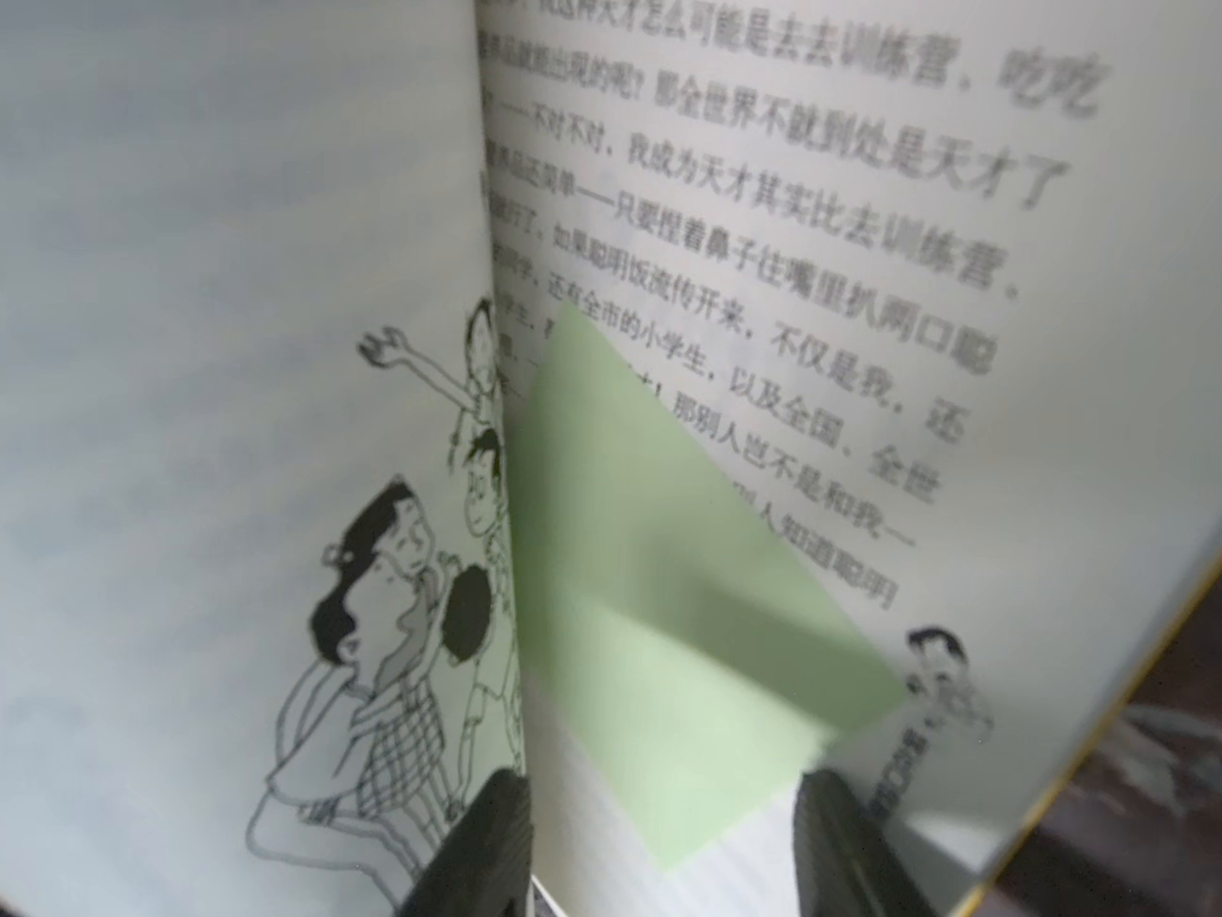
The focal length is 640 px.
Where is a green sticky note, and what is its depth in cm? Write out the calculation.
Position in the image: (702, 666)
Opposite edges: (522, 420), (787, 783)
Size in pixels = √((787 − 522)² + (783 − 420)²) = 449 px
Real size ≈ 7.1 cm
Depth = focal length × real size ÷ size in pixels = 640 × 7.1 ÷ 449 = 10.1 cm
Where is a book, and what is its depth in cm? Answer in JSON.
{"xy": [993, 183], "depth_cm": 5.7}
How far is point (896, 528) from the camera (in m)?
0.08
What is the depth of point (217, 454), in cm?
7.1
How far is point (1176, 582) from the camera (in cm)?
6.3
